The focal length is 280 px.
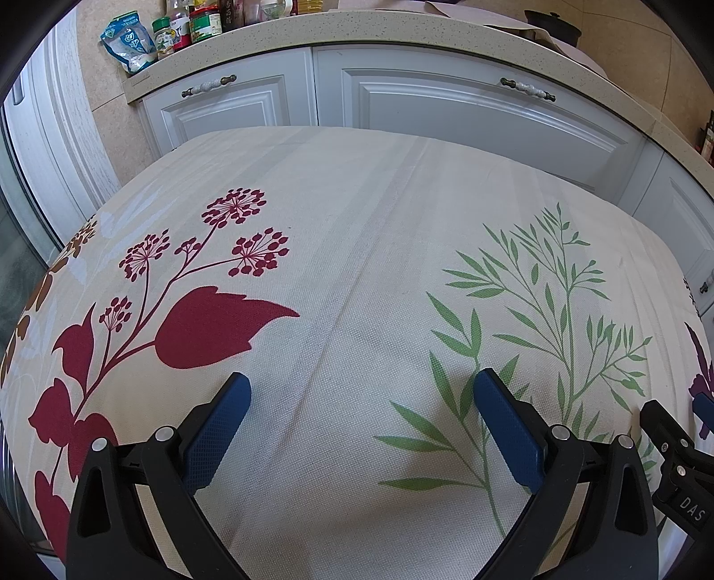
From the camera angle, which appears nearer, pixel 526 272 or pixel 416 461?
pixel 416 461

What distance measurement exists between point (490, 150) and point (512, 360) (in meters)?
0.506

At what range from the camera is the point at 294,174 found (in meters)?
0.216

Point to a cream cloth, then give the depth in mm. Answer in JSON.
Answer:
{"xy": [357, 214], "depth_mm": 177}

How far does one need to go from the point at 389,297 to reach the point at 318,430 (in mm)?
72

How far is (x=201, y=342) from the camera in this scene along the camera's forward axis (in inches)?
4.77

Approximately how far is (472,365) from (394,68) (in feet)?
1.567

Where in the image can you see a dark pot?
[556, 24]

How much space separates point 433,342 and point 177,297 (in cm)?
14.5

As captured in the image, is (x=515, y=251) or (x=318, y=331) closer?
(x=318, y=331)

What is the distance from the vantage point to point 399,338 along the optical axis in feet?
0.399

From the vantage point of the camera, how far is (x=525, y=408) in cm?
7.4

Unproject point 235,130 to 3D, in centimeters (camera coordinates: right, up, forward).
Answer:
(-18.5, 24.9, 31.9)

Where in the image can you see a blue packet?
[130,43]

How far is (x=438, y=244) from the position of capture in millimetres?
159

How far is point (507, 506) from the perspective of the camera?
74 millimetres

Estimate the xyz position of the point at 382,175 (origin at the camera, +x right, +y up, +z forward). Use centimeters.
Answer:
(1.8, 10.3, 21.0)

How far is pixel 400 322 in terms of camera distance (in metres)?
0.127

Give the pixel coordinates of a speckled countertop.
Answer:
(401, 33)

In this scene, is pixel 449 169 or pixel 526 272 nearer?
pixel 526 272

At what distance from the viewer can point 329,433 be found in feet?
0.319
